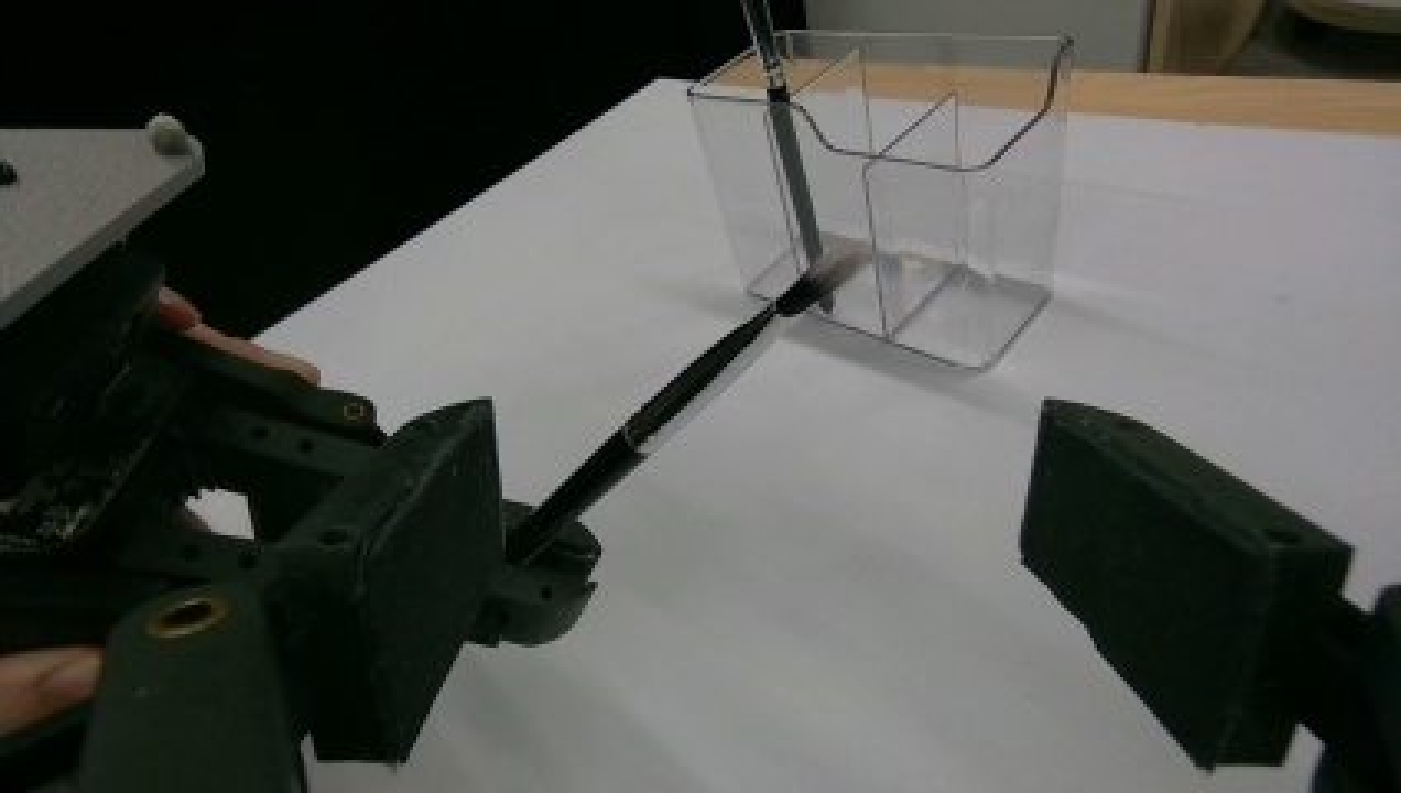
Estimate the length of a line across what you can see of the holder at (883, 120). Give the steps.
Real span ≈ 13.3 cm
Edges: (719, 195), (1059, 204)
Span in the image = √((1059 - 719)² + (204 - 195)²) = 340 px
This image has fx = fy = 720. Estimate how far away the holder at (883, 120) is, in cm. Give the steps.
Depth = focal length × real span / span in the image = 720 × 13.3 / 340 = 28.2 cm
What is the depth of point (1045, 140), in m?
0.233
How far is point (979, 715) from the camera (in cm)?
18.7
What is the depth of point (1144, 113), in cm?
40.6
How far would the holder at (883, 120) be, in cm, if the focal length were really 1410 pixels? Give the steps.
Depth = focal length × real span / span in the image = 1410 × 13.3 / 340 = 55.2 cm
